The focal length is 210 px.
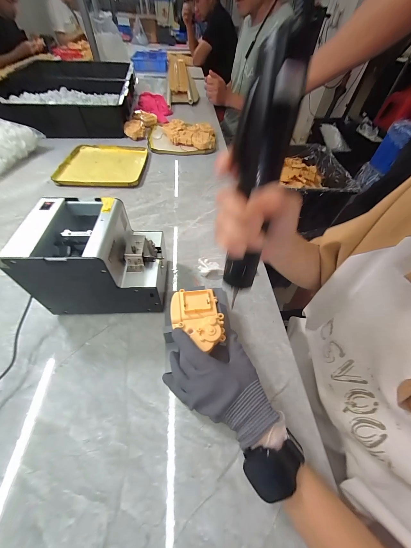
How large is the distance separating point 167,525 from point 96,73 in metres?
1.74

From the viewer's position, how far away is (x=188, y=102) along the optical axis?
1.03 meters

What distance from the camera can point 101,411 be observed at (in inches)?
10.87

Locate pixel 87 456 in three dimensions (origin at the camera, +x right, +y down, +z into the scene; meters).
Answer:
(-0.141, 0.219, 0.250)

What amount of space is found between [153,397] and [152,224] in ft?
1.21

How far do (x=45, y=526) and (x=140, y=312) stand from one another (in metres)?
0.25

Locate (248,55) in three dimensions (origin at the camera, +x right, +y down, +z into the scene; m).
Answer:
(0.188, -0.945, 0.900)

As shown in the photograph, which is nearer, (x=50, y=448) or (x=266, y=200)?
(x=266, y=200)

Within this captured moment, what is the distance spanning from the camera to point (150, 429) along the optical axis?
10.53 inches

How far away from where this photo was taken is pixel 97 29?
46.45 inches

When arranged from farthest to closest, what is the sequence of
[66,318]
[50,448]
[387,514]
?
1. [66,318]
2. [50,448]
3. [387,514]

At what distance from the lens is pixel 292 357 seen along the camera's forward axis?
329 millimetres

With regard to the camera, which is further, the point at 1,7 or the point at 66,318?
the point at 1,7

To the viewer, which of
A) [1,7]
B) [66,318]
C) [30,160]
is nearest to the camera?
[66,318]

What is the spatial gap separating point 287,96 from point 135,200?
1.627ft

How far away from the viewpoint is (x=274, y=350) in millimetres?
336

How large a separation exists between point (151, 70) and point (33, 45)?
3.351ft

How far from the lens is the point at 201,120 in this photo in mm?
1043

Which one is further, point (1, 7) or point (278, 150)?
point (1, 7)

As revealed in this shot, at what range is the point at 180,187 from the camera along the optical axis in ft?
1.97

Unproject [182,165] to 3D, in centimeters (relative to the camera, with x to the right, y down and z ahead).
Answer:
(-7.4, -35.6, 68.4)

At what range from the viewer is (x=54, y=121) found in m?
0.76
